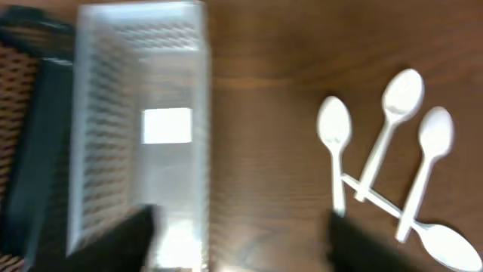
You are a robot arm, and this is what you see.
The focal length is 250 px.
[request] What lateral offset do the fingertips have to make up to be aligned with the black basket at x=35, y=36?
[reply] Left: 24.1 cm
[request] Test item: indicate whether the white spoon at x=436, y=123 is located left or right of the gripper.
[reply] Right
[request] Still short of the white spoon at x=436, y=123 after the jaws advance 30 cm straight ahead?
[reply] Nope
